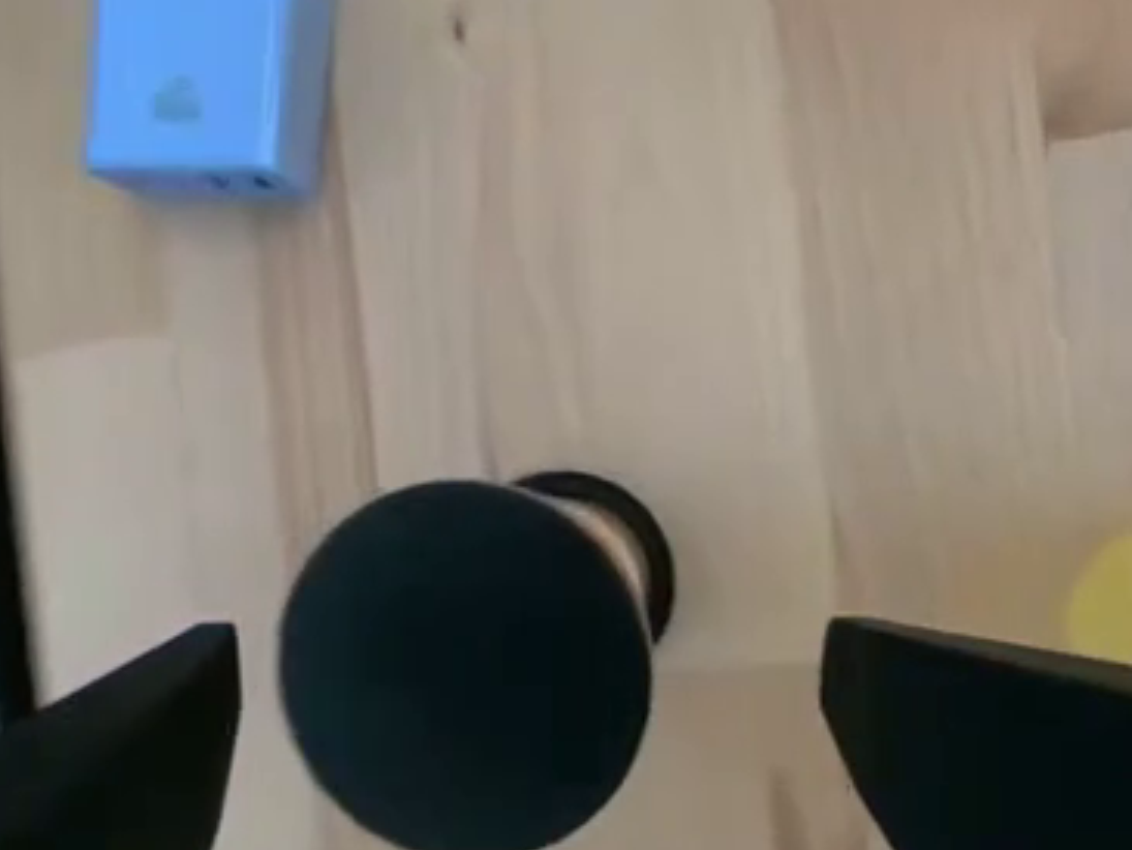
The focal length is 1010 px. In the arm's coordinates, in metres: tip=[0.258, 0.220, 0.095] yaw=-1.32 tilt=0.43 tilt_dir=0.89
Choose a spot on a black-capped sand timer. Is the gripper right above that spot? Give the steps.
Black-capped sand timer: pixel (469, 662)
Where the gripper would land: (542, 668)
Gap right in the picture: about -0.007 m
Gap up in the picture: about 0.001 m
Picture right, in the arm's axes = (cos(yaw), sin(yaw)) = (cos(-1.32), sin(-1.32)) = (0.248, -0.969)
Picture up, in the arm's axes = (-sin(yaw), cos(yaw)) = (0.969, 0.248)
Move = gap right * picture right + gap up * picture up = -0.007 * (0.248, -0.969) + 0.001 * (0.969, 0.248) = (-0.001, 0.007) m
Target = tip + move = (0.258, 0.220) + (-0.001, 0.007) = (0.257, 0.227) m
Length of the move = sqrt((-0.001)^2 + 0.007^2) = 0.007 m
Lined up (within 0.02 m)? 0.007 < 0.02, so yes
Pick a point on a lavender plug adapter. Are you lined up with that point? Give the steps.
Lavender plug adapter: pixel (206, 57)
Where the gripper would land: (542, 668)
Gap right in the picture: about -0.082 m
Gap up in the picture: about 0.106 m
Picture right, in the arm's axes = (cos(yaw), sin(yaw)) = (cos(-1.32), sin(-1.32)) = (0.248, -0.969)
Picture up, in the arm's axes = (-sin(yaw), cos(yaw)) = (0.969, 0.248)
Move = gap right * picture right + gap up * picture up = -0.082 * (0.248, -0.969) + 0.106 * (0.969, 0.248) = (0.082, 0.106) m
Target = tip + move = (0.258, 0.220) + (0.082, 0.106) = (0.340, 0.326) m
Length of the move = sqrt(0.082^2 + 0.106^2) = 0.134 m
Lined up (within 0.02 m)? 0.134 >= 0.02, so no
